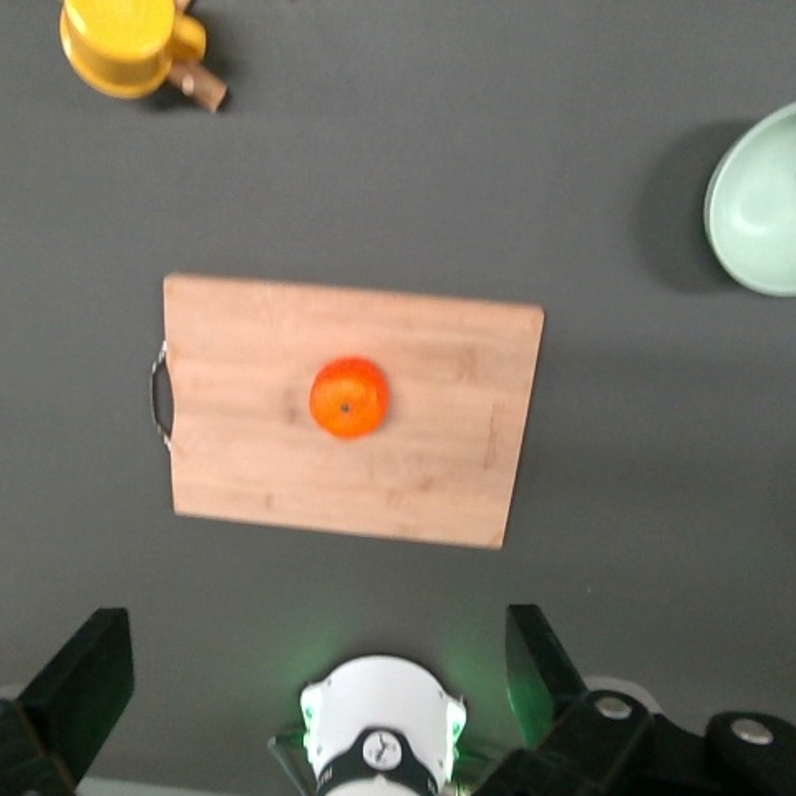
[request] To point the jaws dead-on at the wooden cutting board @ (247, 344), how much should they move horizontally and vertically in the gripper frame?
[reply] Left: 9.2 centimetres, up: 8.0 centimetres.
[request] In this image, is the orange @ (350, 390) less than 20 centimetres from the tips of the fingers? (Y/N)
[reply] N.
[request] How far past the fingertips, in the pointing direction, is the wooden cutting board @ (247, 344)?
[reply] 41.9 centimetres.
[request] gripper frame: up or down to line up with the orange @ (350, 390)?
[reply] Up.
